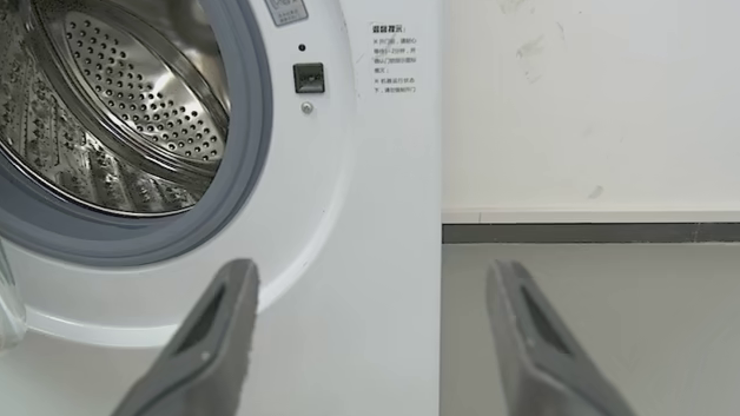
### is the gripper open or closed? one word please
open

### What is the distance between the spot at (76, 288) and the spot at (289, 217), measured point to point? Measure in cm. Just the number.
23.1

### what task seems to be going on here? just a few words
loading or unloading a washing machine

### Could you tell me how far apart the spot at (99, 295) and the wall at (648, 15) really are? Measure in cm. Just the number.
89.1

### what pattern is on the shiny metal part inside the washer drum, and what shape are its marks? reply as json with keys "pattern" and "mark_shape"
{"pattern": "perforated", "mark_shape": "round holes"}

### From this vantage point, how far off is the spot at (620, 61)? Measure in cm. Just the number.
97.4

### depth check: the wall at (648, 15) vs the spot at (76, 288), which is farther
wall at (648, 15)

